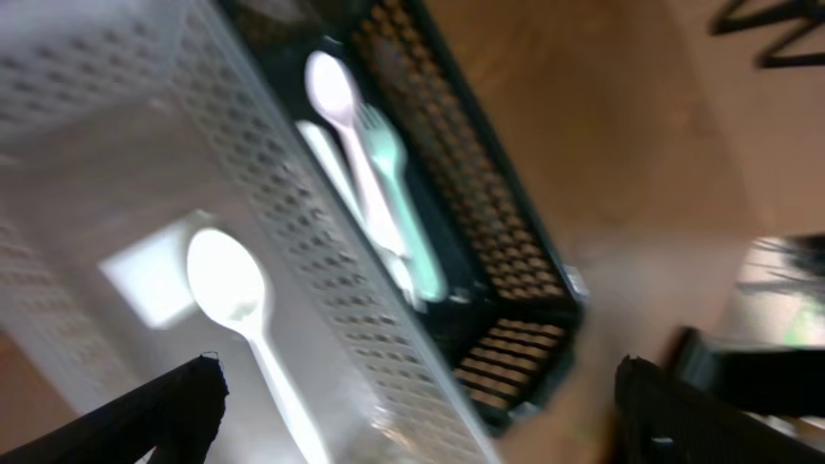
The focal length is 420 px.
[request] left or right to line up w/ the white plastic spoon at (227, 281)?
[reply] left
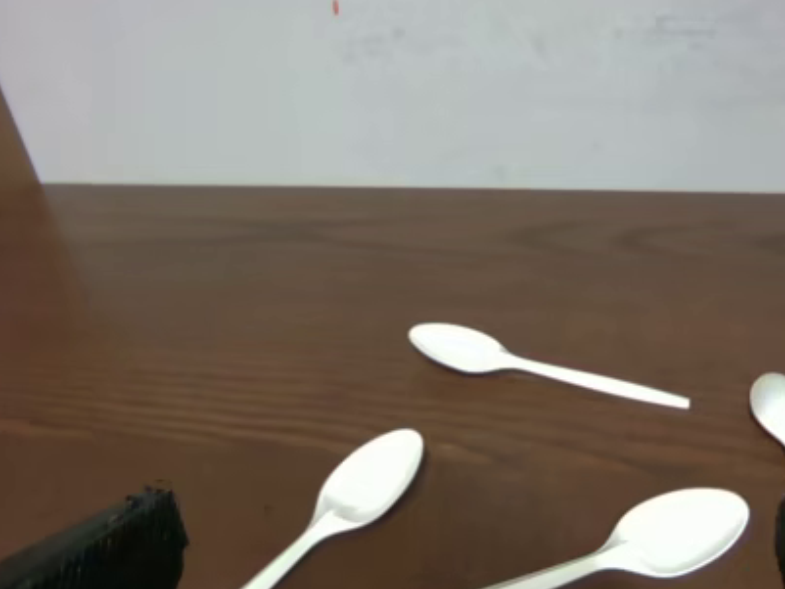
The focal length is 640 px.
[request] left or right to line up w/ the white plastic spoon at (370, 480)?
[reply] left
